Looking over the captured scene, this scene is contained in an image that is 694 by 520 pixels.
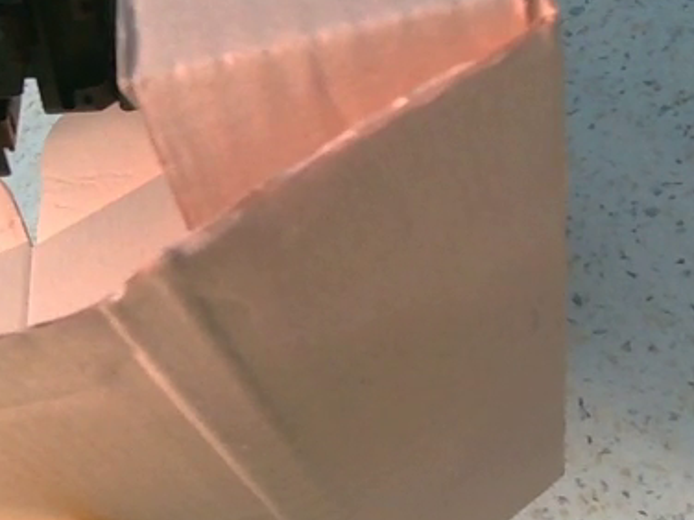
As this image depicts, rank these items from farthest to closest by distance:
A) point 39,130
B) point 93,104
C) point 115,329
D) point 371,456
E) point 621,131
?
point 39,130 > point 621,131 > point 93,104 > point 371,456 > point 115,329

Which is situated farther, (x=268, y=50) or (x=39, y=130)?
(x=39, y=130)

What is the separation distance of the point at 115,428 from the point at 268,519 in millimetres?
26

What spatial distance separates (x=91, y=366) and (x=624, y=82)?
0.735 feet

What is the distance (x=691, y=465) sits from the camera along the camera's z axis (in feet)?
0.634

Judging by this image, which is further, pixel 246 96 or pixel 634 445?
pixel 634 445

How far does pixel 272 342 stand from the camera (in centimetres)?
7.2

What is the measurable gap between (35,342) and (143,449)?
0.019 metres

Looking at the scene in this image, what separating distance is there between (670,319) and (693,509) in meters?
0.053

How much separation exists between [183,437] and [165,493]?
0.013 meters

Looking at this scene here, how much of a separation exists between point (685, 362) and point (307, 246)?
6.71 inches

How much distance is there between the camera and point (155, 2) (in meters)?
0.079

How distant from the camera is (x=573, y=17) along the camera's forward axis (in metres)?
0.264

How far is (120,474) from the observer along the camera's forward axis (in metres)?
0.082

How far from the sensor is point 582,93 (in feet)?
0.825

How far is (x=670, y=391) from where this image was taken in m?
0.203

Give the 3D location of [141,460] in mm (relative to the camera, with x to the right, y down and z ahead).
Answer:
(-23, 22, 80)

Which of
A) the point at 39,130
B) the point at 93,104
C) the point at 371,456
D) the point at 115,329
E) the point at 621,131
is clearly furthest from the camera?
the point at 39,130

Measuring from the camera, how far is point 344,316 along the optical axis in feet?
0.249

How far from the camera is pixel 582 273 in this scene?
8.97 inches

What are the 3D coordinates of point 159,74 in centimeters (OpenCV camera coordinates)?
(-1.9, -1.8, 7.2)

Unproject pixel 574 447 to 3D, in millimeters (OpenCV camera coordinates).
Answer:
(67, 55, 210)

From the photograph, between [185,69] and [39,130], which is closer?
[185,69]
